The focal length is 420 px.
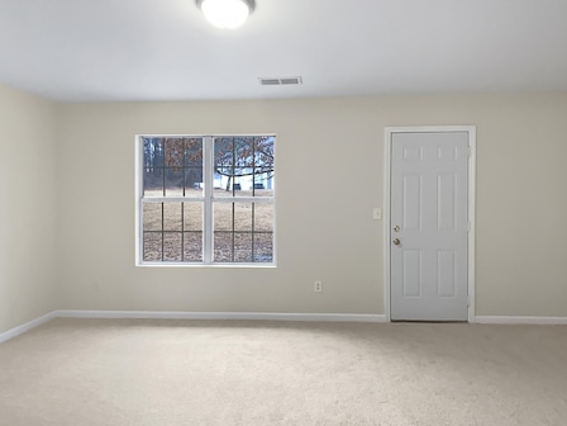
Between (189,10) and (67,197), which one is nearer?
(189,10)

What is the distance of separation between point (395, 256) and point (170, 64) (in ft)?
9.34

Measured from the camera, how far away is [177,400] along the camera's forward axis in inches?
101

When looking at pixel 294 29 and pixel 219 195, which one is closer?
pixel 294 29

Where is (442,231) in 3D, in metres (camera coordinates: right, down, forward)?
(1.69, 0.20, 4.39)

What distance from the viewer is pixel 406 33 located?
2.89m

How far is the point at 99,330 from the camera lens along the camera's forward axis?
418cm

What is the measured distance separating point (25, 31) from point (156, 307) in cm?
288

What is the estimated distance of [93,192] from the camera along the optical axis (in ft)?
15.6

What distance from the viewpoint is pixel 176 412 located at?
2394 millimetres

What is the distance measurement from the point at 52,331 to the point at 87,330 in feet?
1.11

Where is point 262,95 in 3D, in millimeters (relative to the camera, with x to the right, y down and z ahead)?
(-213, -1211, 4487)

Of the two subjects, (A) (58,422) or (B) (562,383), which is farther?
(B) (562,383)

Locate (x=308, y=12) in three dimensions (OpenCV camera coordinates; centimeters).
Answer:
(15, -119, 260)

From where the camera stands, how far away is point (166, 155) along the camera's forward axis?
491 cm

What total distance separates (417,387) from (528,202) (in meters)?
2.59

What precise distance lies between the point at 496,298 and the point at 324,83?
2830 millimetres

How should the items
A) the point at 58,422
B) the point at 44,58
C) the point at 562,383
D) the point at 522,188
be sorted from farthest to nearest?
the point at 522,188, the point at 44,58, the point at 562,383, the point at 58,422

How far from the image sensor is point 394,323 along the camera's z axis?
4328mm

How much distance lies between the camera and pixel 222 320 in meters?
4.54

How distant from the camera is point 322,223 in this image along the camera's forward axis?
4.52 metres

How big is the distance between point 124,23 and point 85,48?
0.60 metres

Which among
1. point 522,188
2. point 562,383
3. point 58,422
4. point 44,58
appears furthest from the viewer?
point 522,188
